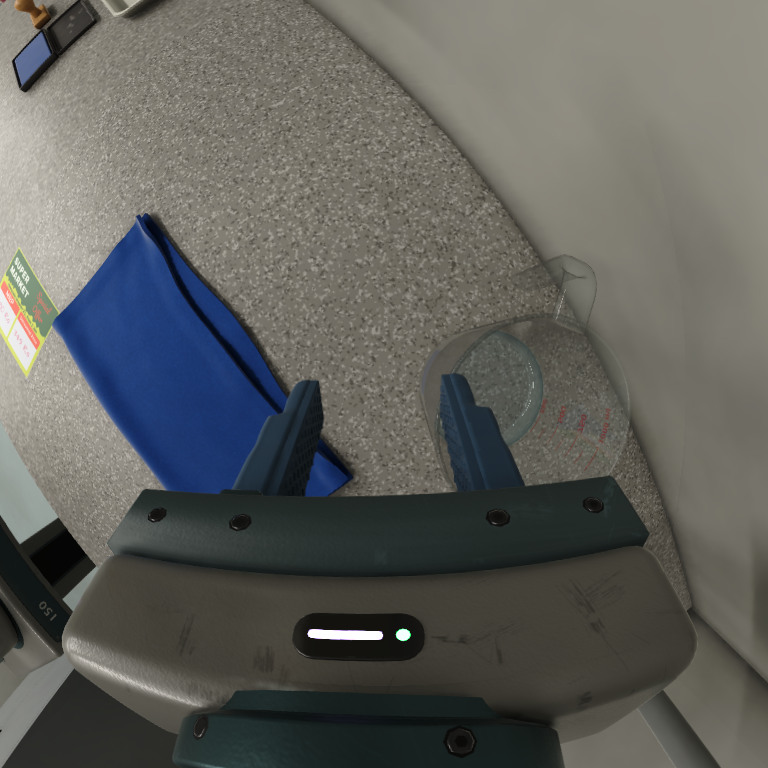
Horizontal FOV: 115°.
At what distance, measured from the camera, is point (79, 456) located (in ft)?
1.091

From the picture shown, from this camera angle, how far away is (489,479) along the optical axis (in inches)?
3.78

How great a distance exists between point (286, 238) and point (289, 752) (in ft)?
1.108

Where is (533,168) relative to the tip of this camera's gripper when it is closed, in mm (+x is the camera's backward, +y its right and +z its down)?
(-70, 110, -162)

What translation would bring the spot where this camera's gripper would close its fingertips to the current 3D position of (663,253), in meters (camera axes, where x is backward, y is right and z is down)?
(-0.010, 0.164, -0.082)

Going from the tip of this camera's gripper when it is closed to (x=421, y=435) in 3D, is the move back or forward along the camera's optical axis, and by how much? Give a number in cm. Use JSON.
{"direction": "forward", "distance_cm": 17.6}

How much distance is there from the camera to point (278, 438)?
4.69 inches

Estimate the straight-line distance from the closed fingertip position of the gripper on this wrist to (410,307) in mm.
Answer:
176

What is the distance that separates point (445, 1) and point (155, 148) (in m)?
0.302

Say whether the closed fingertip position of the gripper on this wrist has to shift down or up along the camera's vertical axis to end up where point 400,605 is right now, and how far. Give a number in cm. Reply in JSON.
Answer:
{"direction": "down", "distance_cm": 2.8}

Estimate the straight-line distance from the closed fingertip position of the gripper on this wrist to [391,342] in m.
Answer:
0.169

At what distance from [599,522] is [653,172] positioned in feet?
0.600

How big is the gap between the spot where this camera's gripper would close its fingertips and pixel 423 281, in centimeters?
18.6

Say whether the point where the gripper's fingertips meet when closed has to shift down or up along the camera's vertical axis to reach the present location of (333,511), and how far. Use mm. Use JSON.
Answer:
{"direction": "down", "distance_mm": 19}

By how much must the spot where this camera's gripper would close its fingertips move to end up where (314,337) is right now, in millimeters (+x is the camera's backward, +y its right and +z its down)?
(-161, -58, -46)

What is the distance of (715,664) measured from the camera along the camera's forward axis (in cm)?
29.9

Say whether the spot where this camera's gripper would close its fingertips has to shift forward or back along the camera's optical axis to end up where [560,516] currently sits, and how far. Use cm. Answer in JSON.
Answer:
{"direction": "back", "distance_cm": 9.8}

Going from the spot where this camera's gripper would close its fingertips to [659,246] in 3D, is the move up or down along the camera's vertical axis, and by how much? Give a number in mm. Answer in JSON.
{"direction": "up", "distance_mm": 86}

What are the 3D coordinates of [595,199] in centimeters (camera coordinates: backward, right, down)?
(-19.9, 13.5, -11.7)

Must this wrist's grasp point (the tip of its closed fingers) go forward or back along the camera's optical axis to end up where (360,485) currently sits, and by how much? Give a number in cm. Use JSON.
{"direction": "forward", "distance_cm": 18.1}
